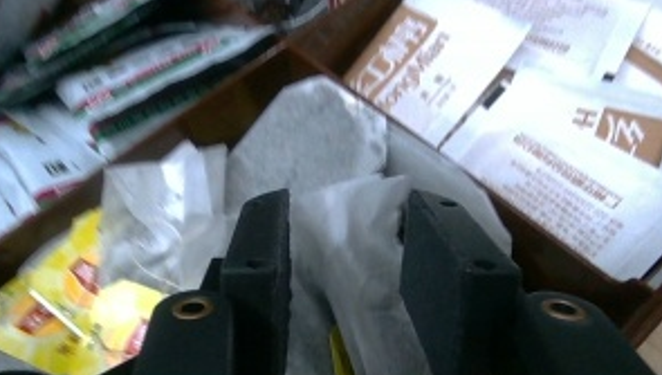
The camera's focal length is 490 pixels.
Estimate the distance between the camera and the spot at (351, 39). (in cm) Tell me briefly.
18.3 cm, roughly.
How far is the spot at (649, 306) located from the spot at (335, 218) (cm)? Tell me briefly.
That's roughly 6.5 cm.
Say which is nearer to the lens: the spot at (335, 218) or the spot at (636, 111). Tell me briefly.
The spot at (335, 218) is in front.
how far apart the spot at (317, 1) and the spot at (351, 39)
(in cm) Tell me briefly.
Around 2.5 cm, point to point.
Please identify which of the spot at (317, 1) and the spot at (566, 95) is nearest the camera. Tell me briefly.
The spot at (566, 95) sits closer.
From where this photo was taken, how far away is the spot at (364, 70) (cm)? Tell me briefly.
About 18.4 cm.
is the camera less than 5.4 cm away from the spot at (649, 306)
No
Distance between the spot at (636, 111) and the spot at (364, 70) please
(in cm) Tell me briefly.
That's roughly 8.8 cm.
